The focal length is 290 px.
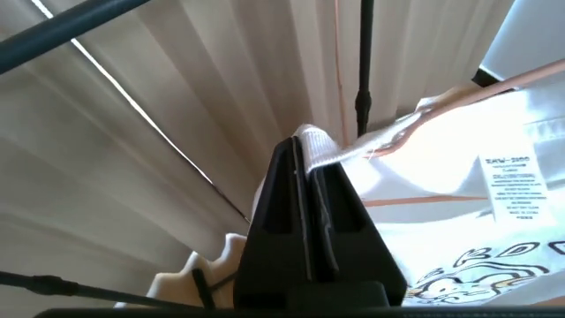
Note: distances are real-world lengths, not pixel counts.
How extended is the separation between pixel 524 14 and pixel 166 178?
147.5cm

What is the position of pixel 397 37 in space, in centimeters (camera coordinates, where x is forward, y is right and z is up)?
(92.1, 37.8, 39.0)

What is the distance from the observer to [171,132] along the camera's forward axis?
0.768 m

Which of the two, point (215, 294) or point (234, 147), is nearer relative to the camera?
point (234, 147)

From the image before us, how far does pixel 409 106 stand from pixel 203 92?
98.3cm

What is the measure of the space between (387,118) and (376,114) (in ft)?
0.342

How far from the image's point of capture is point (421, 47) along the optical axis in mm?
1023

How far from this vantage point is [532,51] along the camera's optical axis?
3.895 feet

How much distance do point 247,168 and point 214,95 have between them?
0.358m

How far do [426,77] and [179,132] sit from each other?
1.015m

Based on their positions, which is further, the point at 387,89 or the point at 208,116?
the point at 387,89

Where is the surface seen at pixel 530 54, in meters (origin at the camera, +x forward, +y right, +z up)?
(1.201, 1.051, 0.440)

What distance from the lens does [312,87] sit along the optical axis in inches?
35.64

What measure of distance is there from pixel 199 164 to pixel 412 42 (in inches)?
32.34

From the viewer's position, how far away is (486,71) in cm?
136.1

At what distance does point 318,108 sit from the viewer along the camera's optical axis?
993 mm

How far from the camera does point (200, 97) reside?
740 millimetres

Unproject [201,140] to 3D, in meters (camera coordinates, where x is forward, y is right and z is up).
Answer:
(0.844, -0.228, 0.053)

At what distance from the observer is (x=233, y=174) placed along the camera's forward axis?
3.390ft

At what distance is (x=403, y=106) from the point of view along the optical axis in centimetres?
129.2

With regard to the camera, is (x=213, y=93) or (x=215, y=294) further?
(x=215, y=294)
